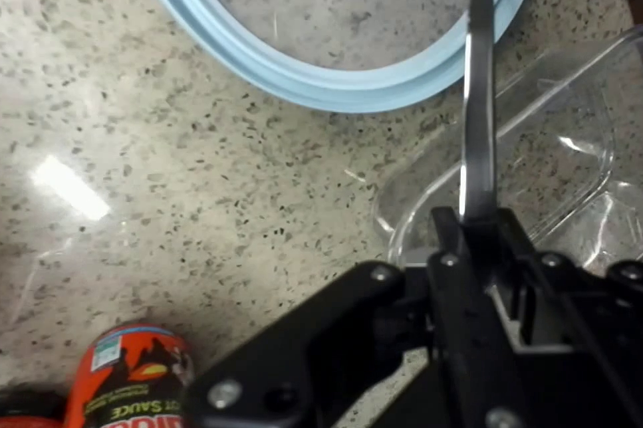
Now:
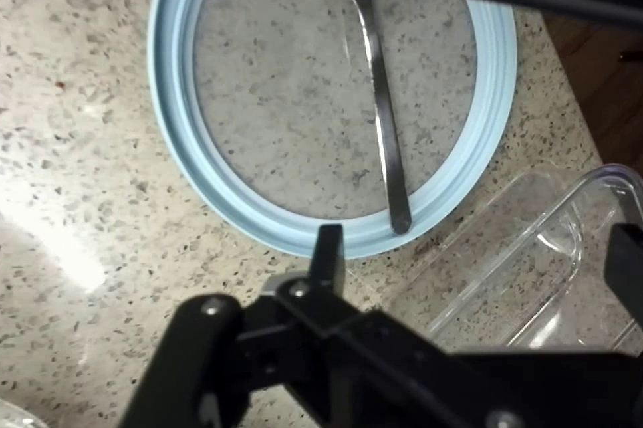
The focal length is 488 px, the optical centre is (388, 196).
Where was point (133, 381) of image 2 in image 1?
[82, 229]
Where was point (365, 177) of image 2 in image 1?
[366, 22]
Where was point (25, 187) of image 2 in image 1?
out of view
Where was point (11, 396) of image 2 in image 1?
out of view
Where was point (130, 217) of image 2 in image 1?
[80, 19]
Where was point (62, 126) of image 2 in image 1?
out of view
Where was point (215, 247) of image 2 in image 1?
[183, 77]
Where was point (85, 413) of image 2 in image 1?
[22, 257]
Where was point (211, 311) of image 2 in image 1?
on the gripper
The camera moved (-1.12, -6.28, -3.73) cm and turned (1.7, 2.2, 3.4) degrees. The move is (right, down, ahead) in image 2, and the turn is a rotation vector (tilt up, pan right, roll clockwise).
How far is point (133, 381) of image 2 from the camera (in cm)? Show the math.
Match in image 1: (82, 229)
Lens distortion: small
Corrected for the turn = (82, 229) rotated by (-1.7, -2.2, -3.4) degrees = (57, 264)
Disparity in y = 264 - 381 = -117 px
Pixels from centre = 264 - 196 = 68 px
Depth = (focal length × move down - pixels from centre × move ahead) / disparity = (488 × (-6.28) - 68 × (-3.73)) / (-117) = (-3064.64 - (-253.64)) / (-117) = -2811 / (-117) = 24.0 cm
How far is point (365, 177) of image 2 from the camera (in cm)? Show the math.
Match in image 1: (366, 22)
Lens distortion: small
Corrected for the turn = (366, 22) rotated by (-1.7, -2.2, -3.4) degrees = (338, 40)
Disparity in y = 40 - 177 = -137 px
Pixels from centre = 40 - 196 = -156 px
Depth = (focal length × move down - pixels from centre × move ahead) / disparity = (488 × (-6.28) - (-156) × (-3.73)) / (-137) = (-3064.64 - 581.88) / (-137) = -3646.52 / (-137) = 26.6 cm
